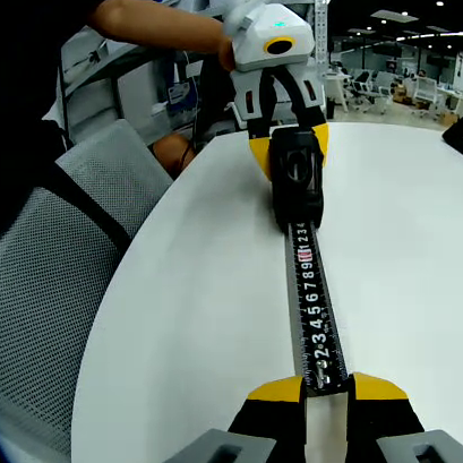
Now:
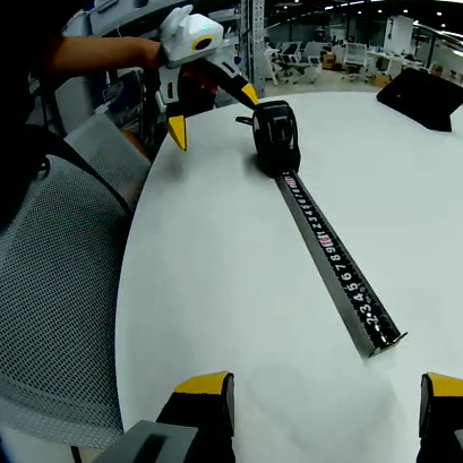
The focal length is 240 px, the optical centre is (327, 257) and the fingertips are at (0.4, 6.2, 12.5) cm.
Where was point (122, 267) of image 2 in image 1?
[102, 302]
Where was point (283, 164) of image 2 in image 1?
[299, 214]
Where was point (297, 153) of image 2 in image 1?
[319, 200]
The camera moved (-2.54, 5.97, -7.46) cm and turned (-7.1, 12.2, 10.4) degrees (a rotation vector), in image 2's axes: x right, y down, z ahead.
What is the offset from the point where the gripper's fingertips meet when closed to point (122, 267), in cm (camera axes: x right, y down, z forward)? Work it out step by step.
Same point in image 1: (102, 302)
Lens distortion: too large to triangulate
Estimated depth: about 18.7 cm
Right of the camera: about -21.8 cm
Down from the camera: about 1.1 cm
From the fingertips = (right, down, depth) - fingertips = (-21.8, 1.1, 18.7) - (0.4, 6.2, 12.5) = (-22.2, -5.1, 6.2) cm
Between the fingers? no
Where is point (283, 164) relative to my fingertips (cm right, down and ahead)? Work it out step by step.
Same point in image 1: (299, 214)
Lens distortion: small
With the camera's turn undone = (299, 214) rotated by (7.1, -12.2, -10.4) degrees = (233, 190)
Parallax in x = 233 - 283 = -50 px
Pixels from centre = 233 - 327 = -94 px
Depth = (focal length * move right - pixels from centre * move ahead) / parallax = (240 * (-2.54) - (-94) * (-7.46)) / (-50) = (-609.6 - 701.24) / (-50) = -1310.84 / (-50) = 26.2 cm
Right of the camera: about -5.1 cm
Down from the camera: about -10.8 cm
From the fingertips = (right, down, depth) - fingertips = (-5.1, -10.8, 26.2) - (0.4, 6.2, 12.5) = (-5.5, -17.0, 13.7) cm
Between the fingers? no
